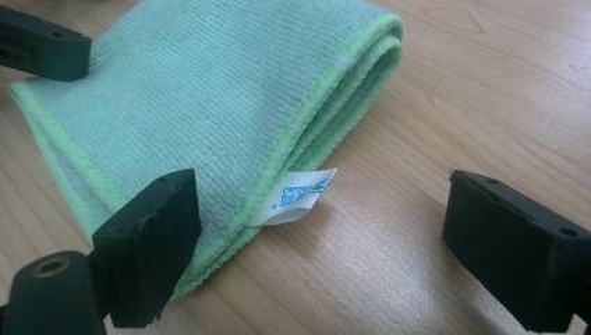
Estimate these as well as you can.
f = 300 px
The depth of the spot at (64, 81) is 124 mm.
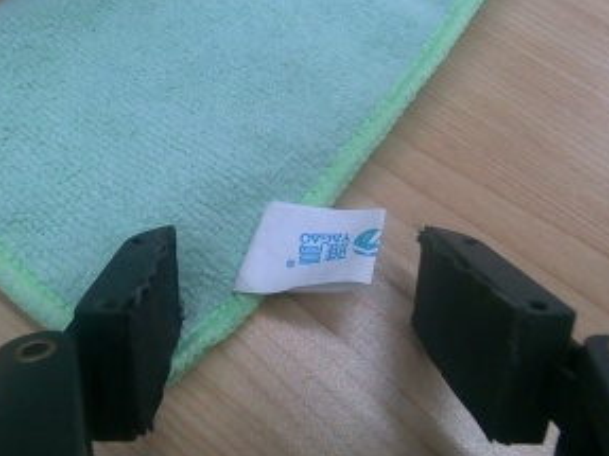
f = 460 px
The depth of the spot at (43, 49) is 127 mm.
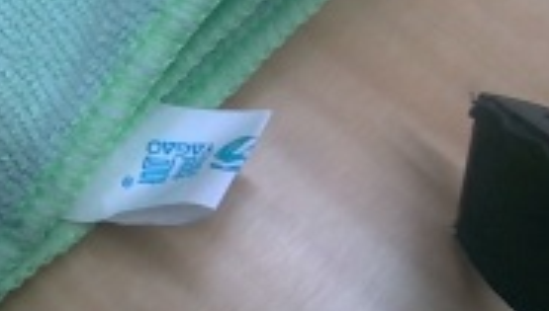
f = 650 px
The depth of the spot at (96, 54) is 83 mm.
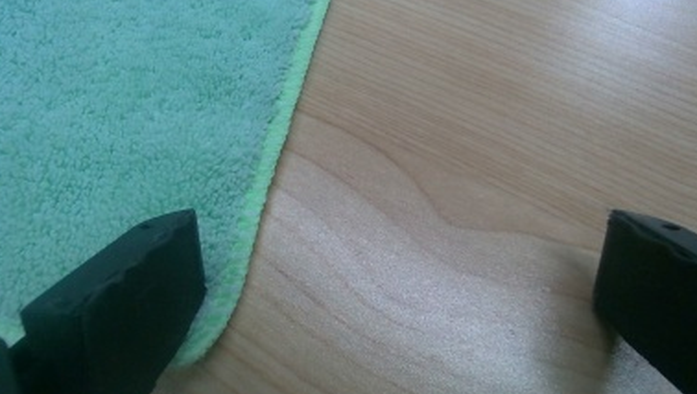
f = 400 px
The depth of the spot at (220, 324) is 94 mm.
